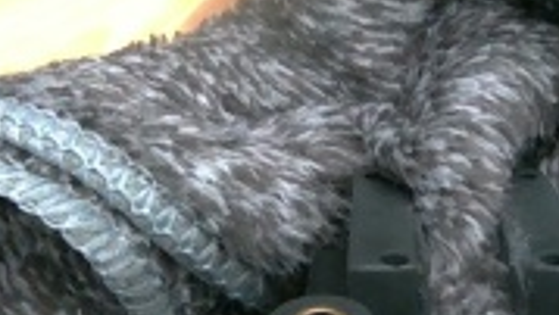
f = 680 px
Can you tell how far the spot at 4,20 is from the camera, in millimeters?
Around 315 millimeters.
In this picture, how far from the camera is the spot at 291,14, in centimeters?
It's 14.4 centimeters away.
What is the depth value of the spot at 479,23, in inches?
Close to 4.8 inches.
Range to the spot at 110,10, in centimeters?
Around 31.6 centimeters.
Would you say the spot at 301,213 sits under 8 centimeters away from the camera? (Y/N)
N
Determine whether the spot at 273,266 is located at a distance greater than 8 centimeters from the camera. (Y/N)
Y
